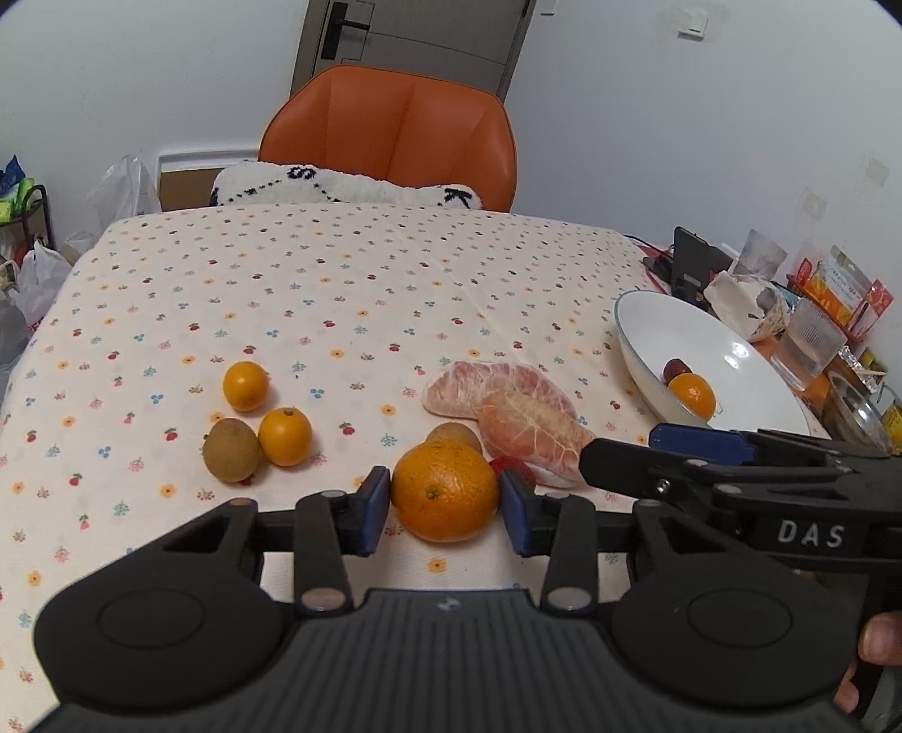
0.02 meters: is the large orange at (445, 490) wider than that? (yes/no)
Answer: yes
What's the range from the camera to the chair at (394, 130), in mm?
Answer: 712
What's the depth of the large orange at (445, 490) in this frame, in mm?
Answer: 142
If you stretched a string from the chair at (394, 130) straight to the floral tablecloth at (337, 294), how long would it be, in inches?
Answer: 23.3
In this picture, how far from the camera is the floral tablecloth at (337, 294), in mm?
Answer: 293
